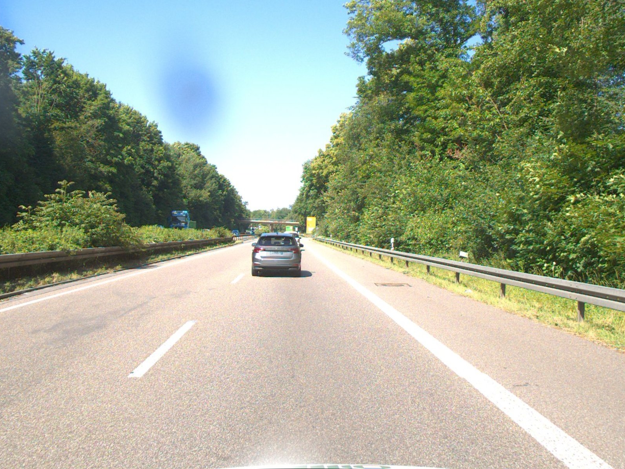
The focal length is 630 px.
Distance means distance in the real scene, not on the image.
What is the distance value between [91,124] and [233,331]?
71677 millimetres

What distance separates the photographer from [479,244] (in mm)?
21178

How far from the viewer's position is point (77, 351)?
8071 millimetres

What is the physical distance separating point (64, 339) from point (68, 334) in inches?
17.2

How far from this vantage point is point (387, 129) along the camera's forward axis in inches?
1833

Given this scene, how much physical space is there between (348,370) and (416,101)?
41348mm

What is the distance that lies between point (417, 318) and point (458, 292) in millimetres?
5397

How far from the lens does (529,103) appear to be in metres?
24.5

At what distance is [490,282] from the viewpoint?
59.0 feet

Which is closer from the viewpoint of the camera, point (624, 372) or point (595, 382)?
point (595, 382)

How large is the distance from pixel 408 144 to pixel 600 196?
111 feet

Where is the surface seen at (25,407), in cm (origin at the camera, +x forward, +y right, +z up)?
(543, -248, -143)

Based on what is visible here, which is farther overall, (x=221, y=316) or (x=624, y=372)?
(x=221, y=316)

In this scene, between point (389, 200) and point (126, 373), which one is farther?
point (389, 200)

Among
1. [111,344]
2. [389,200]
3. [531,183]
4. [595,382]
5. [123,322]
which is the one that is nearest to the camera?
[595,382]

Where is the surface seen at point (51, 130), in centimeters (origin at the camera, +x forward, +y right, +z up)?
(6215, -2586, 978)

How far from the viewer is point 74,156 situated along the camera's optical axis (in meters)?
70.5

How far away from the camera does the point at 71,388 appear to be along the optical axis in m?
6.16

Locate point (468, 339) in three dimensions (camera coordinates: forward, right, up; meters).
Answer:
(9.37, 2.31, -1.47)

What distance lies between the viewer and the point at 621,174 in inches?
522

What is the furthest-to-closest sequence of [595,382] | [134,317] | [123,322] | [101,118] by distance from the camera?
[101,118]
[134,317]
[123,322]
[595,382]

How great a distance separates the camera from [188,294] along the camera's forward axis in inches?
596

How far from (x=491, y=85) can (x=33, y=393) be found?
23264 millimetres
